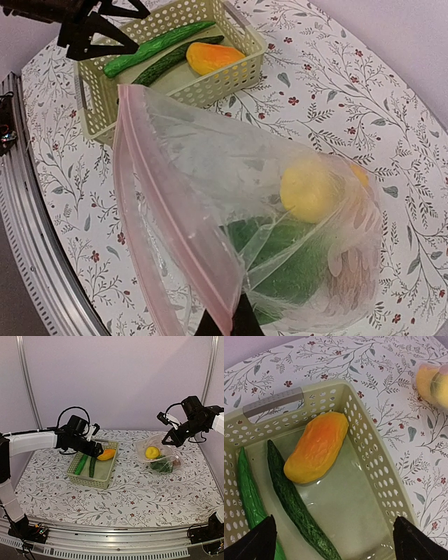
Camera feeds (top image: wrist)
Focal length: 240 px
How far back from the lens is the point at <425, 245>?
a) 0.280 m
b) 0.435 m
a) 0.280 m

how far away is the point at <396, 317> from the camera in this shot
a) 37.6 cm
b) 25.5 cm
b) 25.5 cm

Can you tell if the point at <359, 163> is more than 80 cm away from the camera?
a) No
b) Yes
a) No

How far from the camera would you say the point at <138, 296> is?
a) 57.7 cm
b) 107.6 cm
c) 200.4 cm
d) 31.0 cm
d) 31.0 cm

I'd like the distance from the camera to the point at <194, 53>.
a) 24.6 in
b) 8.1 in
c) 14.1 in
c) 14.1 in

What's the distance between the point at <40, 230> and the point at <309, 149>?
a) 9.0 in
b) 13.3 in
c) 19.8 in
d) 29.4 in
c) 19.8 in

